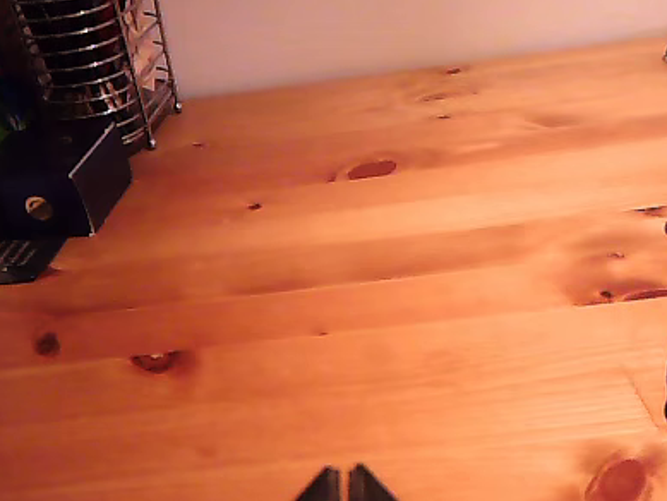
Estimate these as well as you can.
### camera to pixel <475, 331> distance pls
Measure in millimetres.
396 mm

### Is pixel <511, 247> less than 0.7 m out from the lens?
yep

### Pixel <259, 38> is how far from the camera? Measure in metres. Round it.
0.77 m

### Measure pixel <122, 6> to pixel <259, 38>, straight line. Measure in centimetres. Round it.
14 cm

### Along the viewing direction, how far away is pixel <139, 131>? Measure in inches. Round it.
27 in

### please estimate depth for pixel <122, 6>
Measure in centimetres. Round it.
68 cm

